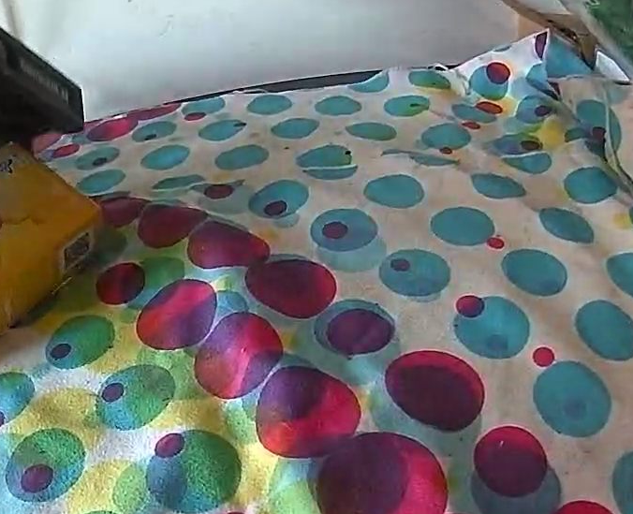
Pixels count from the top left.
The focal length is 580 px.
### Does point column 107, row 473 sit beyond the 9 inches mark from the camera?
No

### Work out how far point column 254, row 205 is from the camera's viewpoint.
About 9.2 inches

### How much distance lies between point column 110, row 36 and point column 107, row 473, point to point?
About 10.5 inches

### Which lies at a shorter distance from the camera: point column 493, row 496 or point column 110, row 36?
Point column 493, row 496

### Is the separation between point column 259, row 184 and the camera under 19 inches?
Yes

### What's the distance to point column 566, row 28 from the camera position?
About 12.1 inches

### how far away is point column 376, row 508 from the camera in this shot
About 5.0 inches

